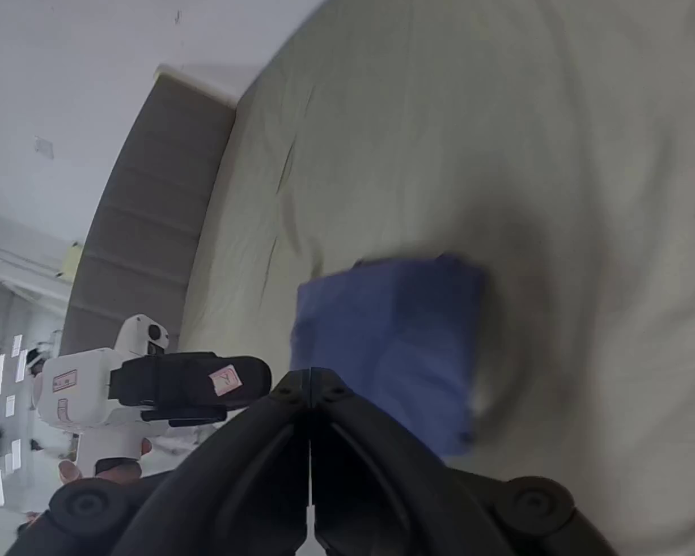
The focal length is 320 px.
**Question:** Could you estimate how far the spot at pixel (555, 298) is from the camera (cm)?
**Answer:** 20.3 cm

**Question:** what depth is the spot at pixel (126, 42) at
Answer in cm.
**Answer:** 83.9 cm

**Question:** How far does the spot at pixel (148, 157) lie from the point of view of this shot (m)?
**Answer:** 0.917 m

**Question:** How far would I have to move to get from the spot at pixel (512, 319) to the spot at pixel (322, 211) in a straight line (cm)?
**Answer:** 30.5 cm

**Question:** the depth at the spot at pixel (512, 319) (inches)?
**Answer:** 8.8 in

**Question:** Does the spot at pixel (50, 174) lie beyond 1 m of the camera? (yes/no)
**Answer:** Yes

